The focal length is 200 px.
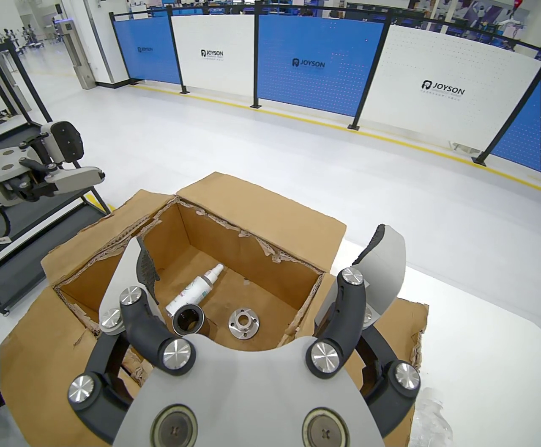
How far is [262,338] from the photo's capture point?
0.36 m

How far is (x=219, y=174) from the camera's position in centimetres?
44.3

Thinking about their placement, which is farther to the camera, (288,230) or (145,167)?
(145,167)

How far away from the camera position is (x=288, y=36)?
2.26m

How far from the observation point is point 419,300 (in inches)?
16.27

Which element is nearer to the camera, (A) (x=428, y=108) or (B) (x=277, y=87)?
(A) (x=428, y=108)

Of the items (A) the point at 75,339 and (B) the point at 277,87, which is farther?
(B) the point at 277,87

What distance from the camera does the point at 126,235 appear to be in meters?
0.33

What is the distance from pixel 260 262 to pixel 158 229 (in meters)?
0.20

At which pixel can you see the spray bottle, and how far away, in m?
[195, 291], 0.387 m

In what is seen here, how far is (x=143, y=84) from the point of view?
371.9 centimetres

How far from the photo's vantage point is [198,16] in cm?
253.8

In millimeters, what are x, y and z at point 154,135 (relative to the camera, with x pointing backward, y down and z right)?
(-2320, -964, -1143)

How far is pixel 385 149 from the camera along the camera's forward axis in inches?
85.27

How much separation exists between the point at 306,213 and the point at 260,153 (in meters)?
1.81

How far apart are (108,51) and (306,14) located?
3.24 meters

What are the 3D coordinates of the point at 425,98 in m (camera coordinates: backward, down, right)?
(-2.004, -1.321, 1.870)

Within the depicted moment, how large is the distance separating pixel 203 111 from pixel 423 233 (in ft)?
9.46
